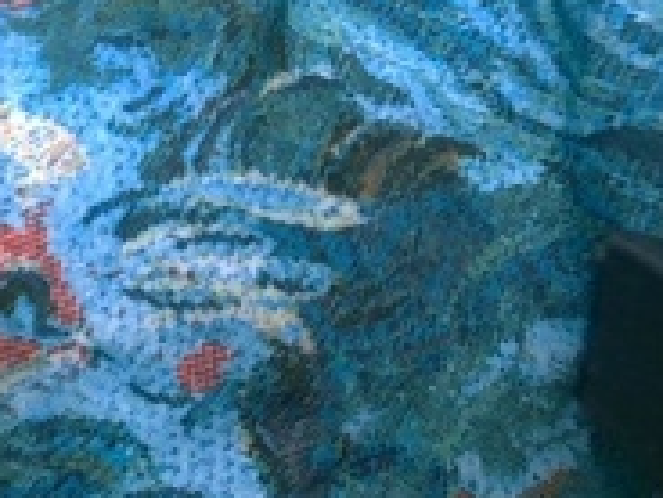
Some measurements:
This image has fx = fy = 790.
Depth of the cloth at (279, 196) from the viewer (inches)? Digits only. 3.7
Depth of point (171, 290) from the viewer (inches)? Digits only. 3.4
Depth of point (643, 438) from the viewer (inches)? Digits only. 3.4
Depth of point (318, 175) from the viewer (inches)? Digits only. 3.9
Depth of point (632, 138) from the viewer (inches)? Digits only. 4.1
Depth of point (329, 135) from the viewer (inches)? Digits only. 4.0
